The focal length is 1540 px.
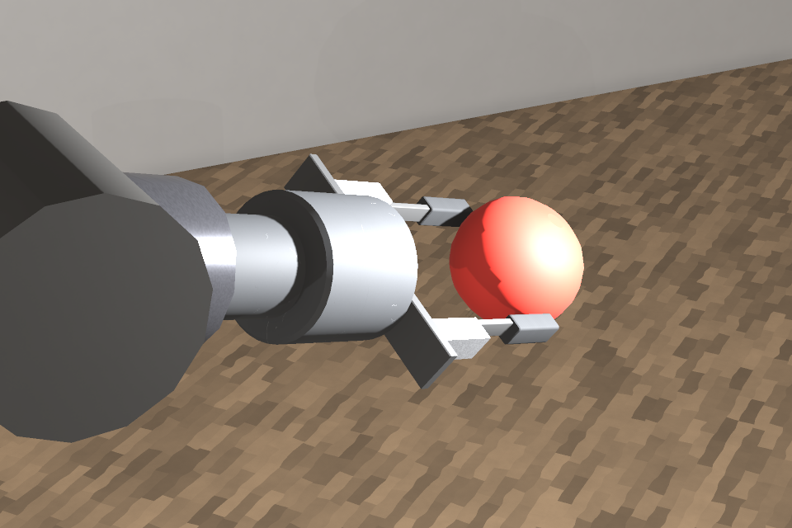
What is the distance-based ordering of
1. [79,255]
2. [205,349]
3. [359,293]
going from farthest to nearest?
1. [205,349]
2. [359,293]
3. [79,255]

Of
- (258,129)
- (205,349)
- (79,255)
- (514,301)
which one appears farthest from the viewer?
(258,129)

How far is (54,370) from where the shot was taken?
0.55 metres

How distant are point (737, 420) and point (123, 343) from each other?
200.3cm

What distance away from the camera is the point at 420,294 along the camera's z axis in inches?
111.32

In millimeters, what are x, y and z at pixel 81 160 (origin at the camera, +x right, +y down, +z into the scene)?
(-116, -38, 567)

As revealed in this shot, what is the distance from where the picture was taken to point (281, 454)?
2.35 metres

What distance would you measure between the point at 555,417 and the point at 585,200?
85.9 centimetres

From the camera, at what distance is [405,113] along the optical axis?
11.623ft

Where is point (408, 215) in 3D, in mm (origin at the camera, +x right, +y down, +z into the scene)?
(7, -25, 814)

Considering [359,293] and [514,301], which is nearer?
[359,293]

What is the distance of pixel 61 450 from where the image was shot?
92.66 inches

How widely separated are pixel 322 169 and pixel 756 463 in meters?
1.72

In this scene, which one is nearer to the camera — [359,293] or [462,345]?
[359,293]

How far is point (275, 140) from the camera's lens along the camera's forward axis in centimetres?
341.0

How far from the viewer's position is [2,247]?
1.716 ft

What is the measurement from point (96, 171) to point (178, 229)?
38 mm

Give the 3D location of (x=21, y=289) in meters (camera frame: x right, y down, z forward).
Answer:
(-0.129, 0.009, 0.533)

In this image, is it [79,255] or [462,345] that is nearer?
[79,255]

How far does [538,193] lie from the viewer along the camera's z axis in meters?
3.24

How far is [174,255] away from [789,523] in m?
1.80

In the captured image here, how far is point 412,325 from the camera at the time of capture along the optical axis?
72.5 centimetres

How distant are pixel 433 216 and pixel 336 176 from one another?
8.201 feet
